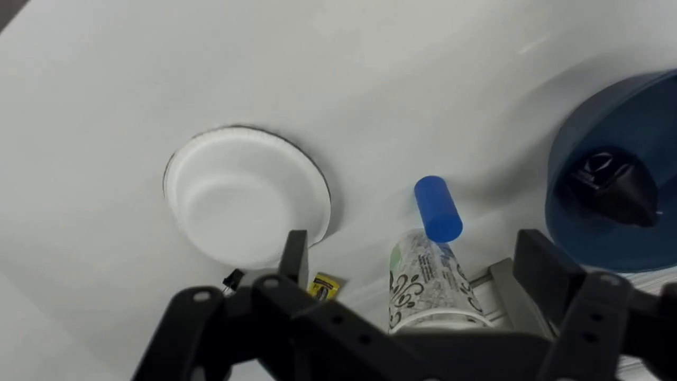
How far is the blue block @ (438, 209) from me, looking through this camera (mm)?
That's 306 mm.

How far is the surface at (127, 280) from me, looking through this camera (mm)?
That's 435 mm.

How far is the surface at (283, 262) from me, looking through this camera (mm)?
That's 129 mm.

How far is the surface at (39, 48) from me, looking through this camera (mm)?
That's 295 mm.

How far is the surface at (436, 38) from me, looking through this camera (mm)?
That's 284 mm.

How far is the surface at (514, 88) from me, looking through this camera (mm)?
That's 303 mm.

